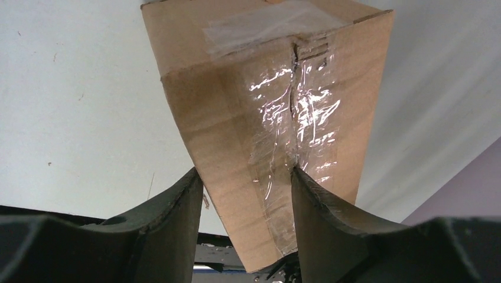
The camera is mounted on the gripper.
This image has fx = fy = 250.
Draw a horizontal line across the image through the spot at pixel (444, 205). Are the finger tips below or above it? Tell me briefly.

The finger tips appear above the spot at pixel (444, 205) in the image.

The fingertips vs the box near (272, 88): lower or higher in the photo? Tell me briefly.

The fingertips are lower in the photo.

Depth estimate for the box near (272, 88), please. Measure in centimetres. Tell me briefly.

Close to 10.1 cm.

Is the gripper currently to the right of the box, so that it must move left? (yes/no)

no

